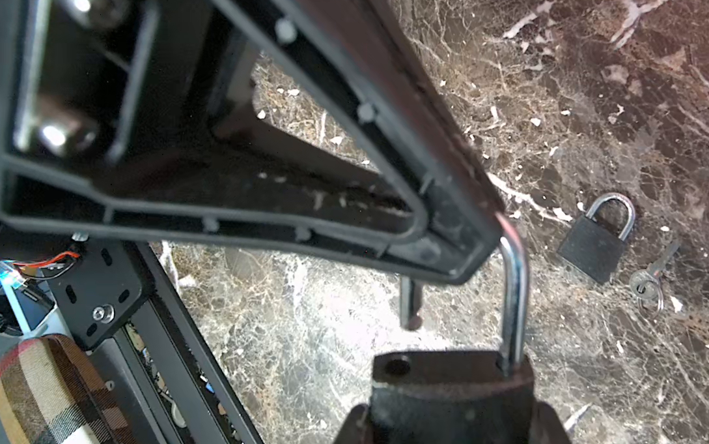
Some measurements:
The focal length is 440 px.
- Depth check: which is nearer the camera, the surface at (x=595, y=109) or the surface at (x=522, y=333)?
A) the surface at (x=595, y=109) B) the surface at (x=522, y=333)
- B
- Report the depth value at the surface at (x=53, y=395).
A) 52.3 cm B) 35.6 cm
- B
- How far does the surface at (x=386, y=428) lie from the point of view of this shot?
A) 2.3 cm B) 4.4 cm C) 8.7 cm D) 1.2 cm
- C
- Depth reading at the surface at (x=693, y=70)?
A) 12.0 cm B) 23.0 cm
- B
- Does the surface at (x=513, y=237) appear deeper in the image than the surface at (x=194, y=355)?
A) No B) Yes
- A
